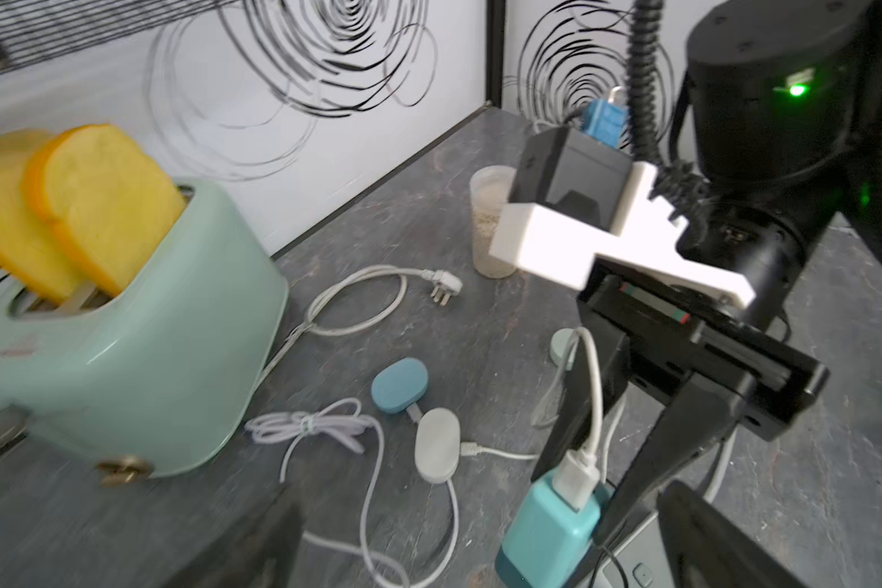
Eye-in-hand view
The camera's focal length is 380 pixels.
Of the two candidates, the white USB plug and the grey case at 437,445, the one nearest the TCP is the white USB plug.
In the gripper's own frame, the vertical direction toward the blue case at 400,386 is down.
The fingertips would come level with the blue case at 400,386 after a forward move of 9in.
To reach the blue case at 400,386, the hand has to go left.
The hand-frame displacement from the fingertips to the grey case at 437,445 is 1in left, 8in down and 7in forward.
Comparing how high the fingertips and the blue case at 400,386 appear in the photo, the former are lower.
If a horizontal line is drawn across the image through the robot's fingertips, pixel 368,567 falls below it.
